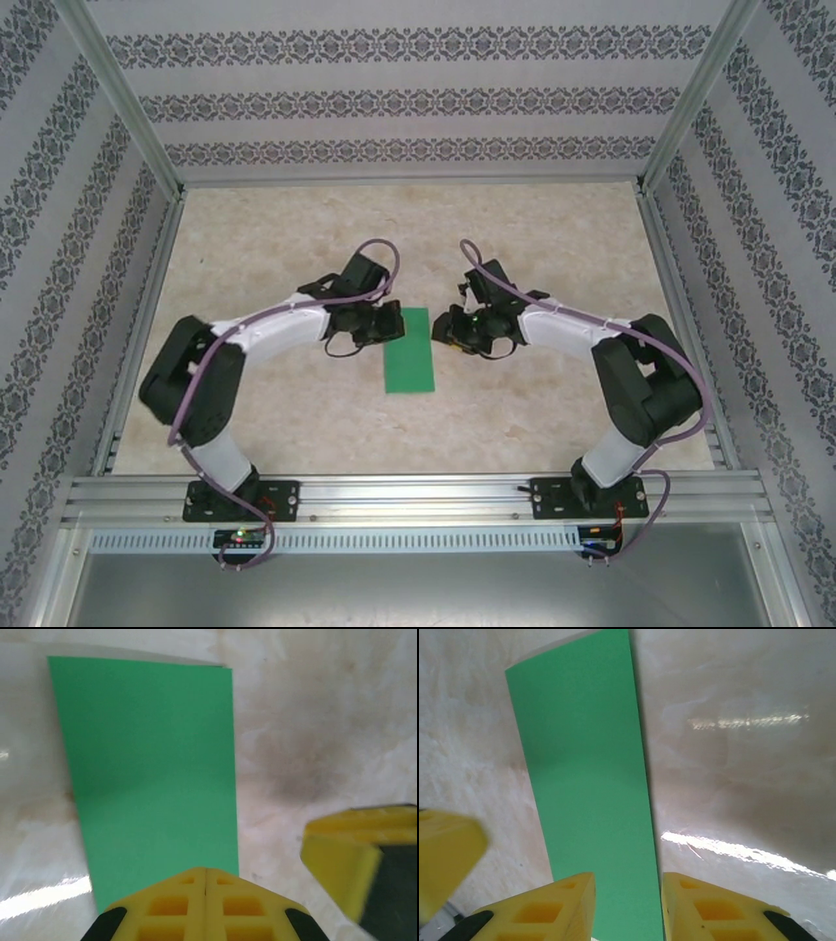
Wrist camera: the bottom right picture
how much do we translate the arm in the plane perpendicular to the gripper's axis to target the paper at (589, 791)
24 millimeters to the left; 1 millimeter up
would 40 millimeters of forward travel leave the gripper short of the paper at (589, 791)
yes
